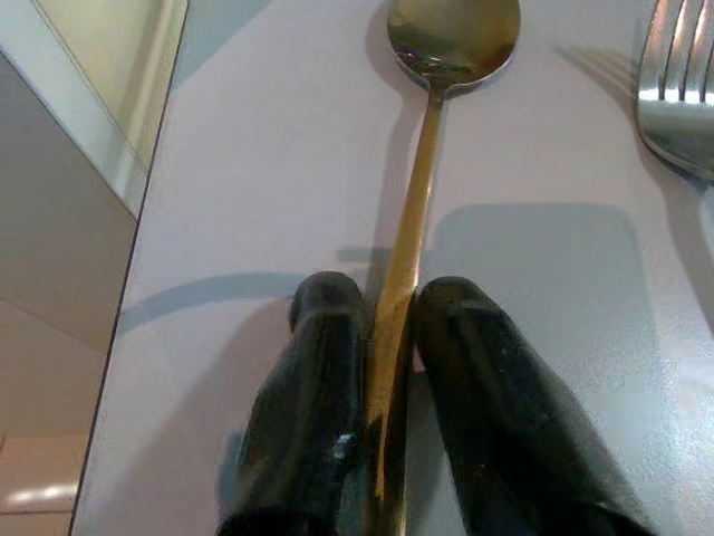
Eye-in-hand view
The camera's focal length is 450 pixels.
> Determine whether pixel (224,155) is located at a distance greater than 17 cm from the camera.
nope
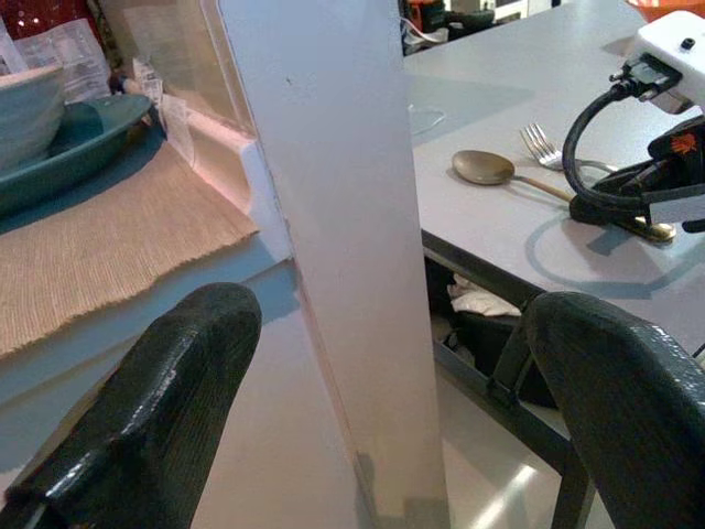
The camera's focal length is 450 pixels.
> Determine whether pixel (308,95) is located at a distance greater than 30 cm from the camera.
nope
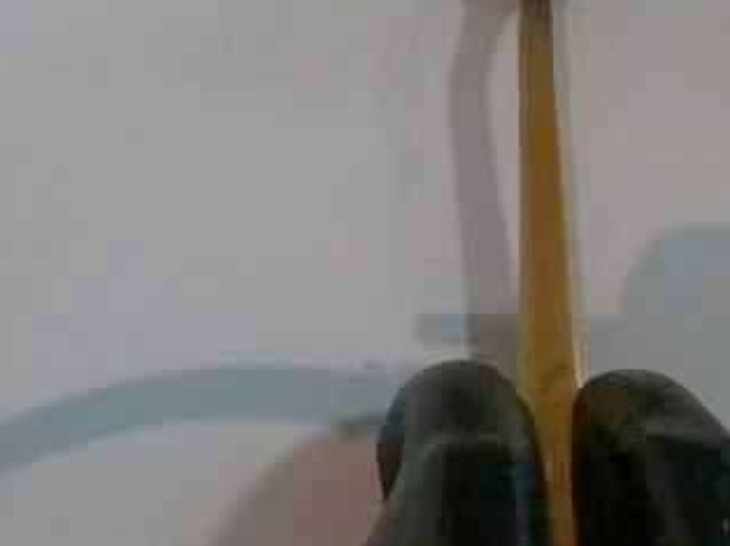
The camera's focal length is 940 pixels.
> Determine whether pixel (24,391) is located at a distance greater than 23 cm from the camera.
nope
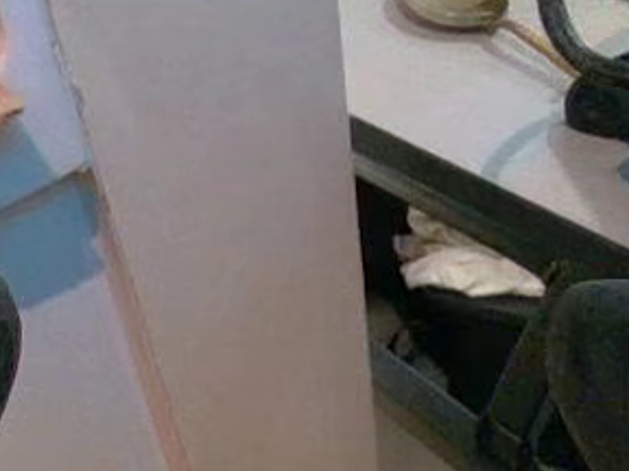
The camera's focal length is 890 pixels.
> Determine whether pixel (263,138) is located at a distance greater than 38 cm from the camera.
nope
